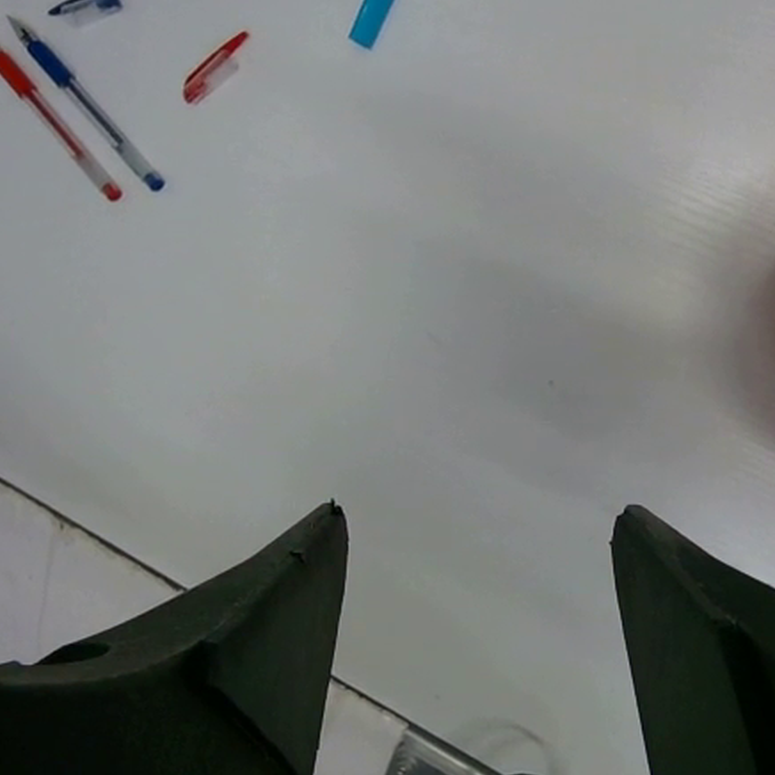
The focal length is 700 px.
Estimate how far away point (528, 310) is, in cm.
35.5
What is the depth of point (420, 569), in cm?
41.0
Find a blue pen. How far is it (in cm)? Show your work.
Location: (59, 71)
Endpoints: (10, 17), (161, 188)
Size in pixels = √((161 − 10)² + (188 − 17)²) = 228 px
Physical size ≈ 13.8 cm
Distance = focal length × physical size / size in pixels = 700 × 13.8 / 228 = 42.4 cm
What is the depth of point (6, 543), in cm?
51.4
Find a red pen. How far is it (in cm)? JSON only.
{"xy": [4, 63], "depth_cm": 41.5}
